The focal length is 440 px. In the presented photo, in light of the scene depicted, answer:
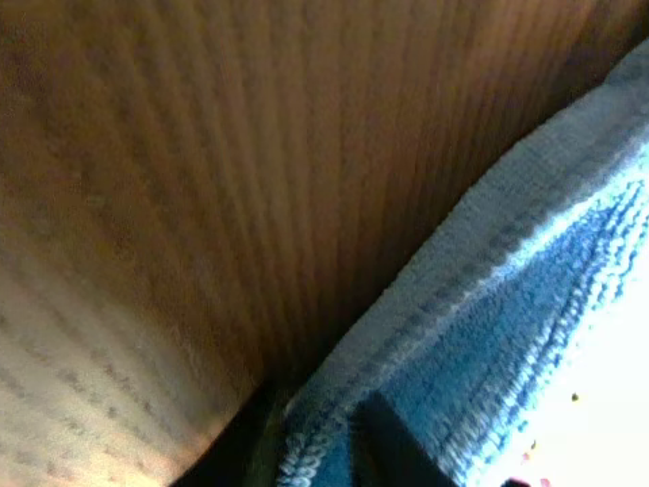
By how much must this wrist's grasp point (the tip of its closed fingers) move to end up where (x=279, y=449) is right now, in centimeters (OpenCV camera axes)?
(-0.5, 0.7, -0.8)

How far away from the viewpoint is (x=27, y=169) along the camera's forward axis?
0.127 feet

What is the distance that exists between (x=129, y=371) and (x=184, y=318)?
0.49 inches

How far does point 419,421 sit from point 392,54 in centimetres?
7.7

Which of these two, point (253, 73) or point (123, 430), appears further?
point (123, 430)

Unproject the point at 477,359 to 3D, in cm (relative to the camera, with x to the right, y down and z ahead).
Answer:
(3.3, 2.5, 9.6)

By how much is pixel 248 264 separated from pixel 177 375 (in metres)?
0.026

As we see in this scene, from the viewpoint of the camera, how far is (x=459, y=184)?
0.278ft

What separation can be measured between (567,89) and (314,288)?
0.197 ft

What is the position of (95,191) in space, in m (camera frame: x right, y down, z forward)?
(-0.023, -0.005, 0.044)

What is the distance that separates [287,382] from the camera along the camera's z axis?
0.101m

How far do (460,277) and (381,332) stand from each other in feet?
0.058

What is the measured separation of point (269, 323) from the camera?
8.0 centimetres

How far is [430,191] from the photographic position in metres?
0.080

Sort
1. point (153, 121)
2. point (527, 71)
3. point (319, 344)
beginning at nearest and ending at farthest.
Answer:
point (153, 121) → point (527, 71) → point (319, 344)

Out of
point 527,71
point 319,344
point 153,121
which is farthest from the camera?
point 319,344

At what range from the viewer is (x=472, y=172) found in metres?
0.085

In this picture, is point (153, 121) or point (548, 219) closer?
point (153, 121)

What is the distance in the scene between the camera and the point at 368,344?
8.4 centimetres

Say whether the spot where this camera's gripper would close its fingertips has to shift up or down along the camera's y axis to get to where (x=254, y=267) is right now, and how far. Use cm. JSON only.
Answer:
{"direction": "up", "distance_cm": 3.0}

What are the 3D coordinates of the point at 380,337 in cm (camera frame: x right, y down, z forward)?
(1.0, 1.8, 8.3)

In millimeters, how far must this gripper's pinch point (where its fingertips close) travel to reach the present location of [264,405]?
20

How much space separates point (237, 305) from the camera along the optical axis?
70 millimetres

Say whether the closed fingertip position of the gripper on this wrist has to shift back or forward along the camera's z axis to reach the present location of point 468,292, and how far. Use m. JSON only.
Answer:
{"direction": "back", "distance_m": 0.017}

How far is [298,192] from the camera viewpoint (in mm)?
61

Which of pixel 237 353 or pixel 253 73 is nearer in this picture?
pixel 253 73

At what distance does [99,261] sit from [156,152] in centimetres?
1.5
